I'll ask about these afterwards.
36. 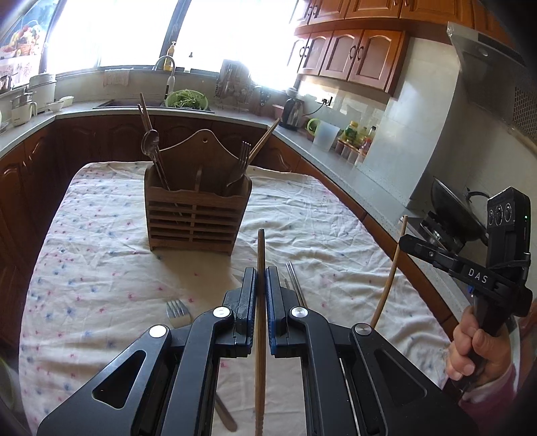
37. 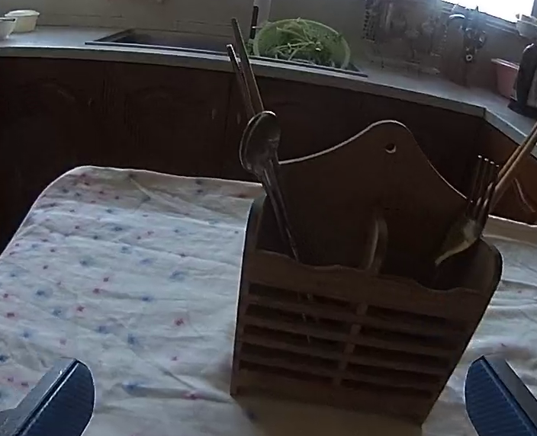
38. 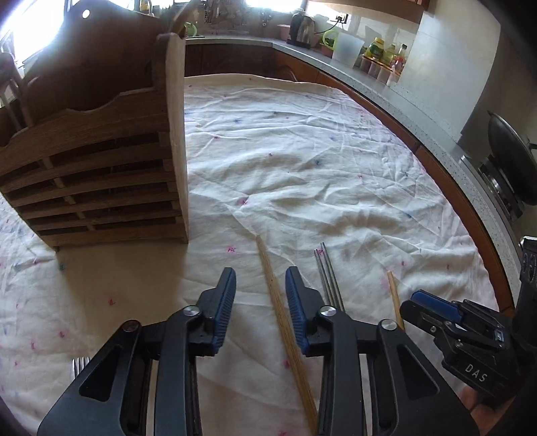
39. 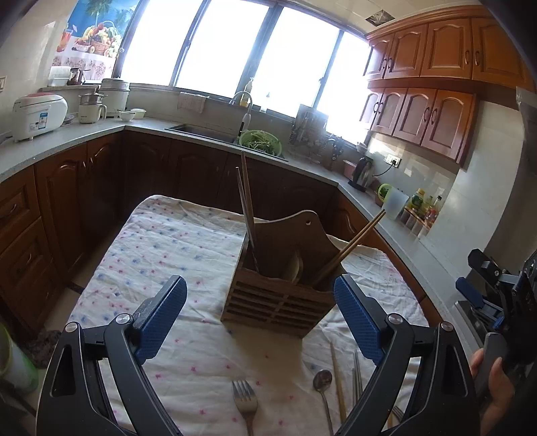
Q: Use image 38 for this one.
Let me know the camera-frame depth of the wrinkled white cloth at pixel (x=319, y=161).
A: Looks like 239 millimetres.
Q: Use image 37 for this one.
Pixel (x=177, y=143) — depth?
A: I'd estimate 1290 millimetres.
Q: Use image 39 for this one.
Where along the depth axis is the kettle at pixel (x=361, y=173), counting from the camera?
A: Looks like 1286 millimetres.
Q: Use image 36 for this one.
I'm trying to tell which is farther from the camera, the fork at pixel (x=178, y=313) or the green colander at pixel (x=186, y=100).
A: The green colander is farther.
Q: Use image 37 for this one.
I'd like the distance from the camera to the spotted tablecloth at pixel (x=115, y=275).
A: Roughly 404 millimetres from the viewpoint.
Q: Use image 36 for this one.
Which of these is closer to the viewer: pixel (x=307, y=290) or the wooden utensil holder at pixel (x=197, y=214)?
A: Going with the wooden utensil holder at pixel (x=197, y=214).
